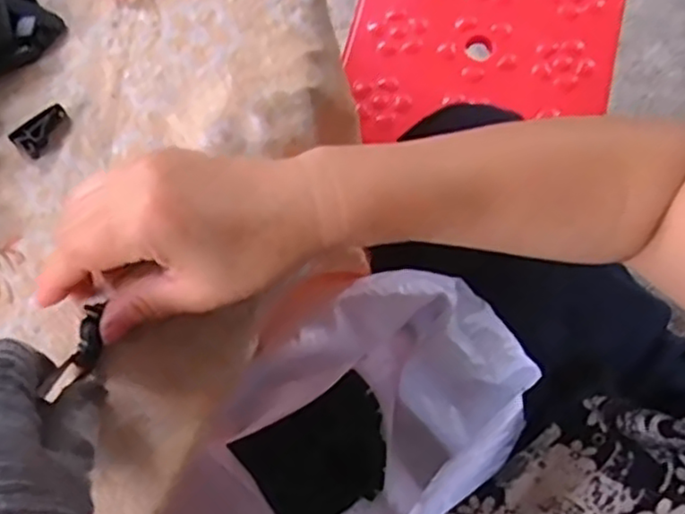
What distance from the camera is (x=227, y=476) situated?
2.802 ft

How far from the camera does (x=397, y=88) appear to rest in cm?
69.3

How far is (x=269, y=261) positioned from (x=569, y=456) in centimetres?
24.2

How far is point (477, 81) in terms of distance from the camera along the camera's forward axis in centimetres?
69.1

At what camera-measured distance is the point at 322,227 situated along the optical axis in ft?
0.962

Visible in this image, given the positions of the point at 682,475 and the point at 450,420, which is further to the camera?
the point at 450,420

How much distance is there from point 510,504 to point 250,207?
242mm

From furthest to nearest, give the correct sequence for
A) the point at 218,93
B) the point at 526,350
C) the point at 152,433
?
1. the point at 526,350
2. the point at 218,93
3. the point at 152,433

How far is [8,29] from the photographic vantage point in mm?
341

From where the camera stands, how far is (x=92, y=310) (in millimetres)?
304

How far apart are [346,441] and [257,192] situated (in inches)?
26.45

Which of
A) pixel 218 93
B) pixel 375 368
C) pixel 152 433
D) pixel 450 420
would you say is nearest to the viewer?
pixel 152 433

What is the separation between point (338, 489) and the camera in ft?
2.908

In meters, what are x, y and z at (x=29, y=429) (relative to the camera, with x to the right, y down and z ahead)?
(-0.110, 0.061, 0.234)

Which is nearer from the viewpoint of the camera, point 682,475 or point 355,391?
point 682,475

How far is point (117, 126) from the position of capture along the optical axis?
0.344 metres

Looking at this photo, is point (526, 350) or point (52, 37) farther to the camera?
point (526, 350)

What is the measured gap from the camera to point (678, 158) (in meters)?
0.340

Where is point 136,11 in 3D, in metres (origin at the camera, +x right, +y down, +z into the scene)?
(-0.110, -0.131, 0.362)

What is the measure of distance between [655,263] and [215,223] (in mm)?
227

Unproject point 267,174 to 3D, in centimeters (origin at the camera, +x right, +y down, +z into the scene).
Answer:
(-3.3, -3.6, 29.7)

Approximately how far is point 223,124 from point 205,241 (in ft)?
0.290

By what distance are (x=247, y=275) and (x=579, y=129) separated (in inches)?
7.36
